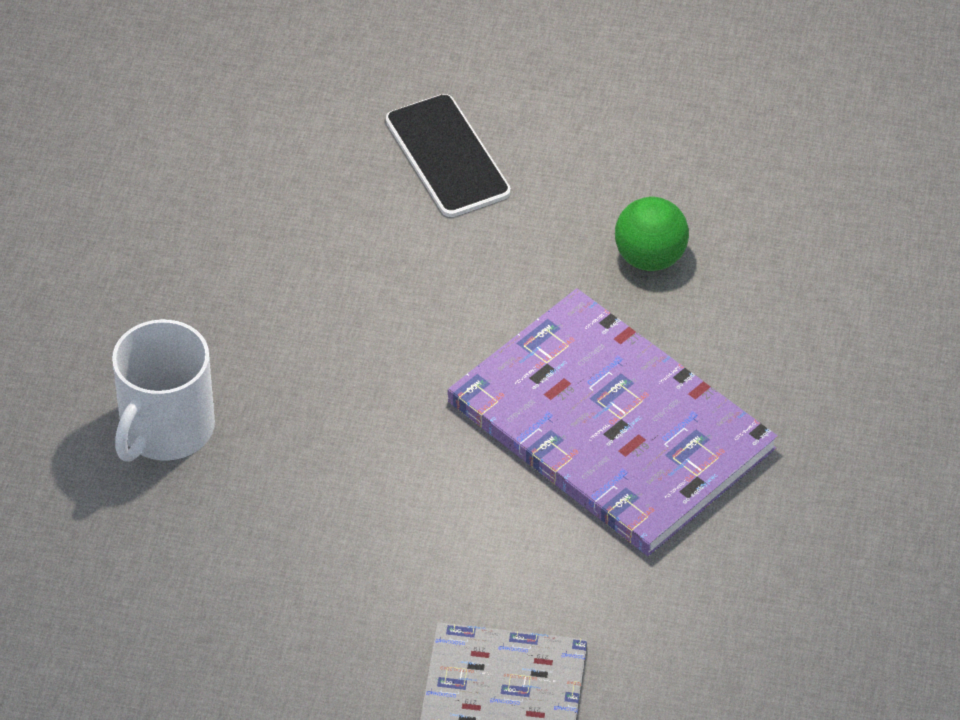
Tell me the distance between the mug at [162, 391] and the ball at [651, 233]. 0.47m
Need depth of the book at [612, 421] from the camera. 2.99m
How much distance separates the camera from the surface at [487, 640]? 2.85m
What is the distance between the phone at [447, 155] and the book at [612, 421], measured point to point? 0.35m
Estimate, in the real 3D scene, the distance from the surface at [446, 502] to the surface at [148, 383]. 0.29m
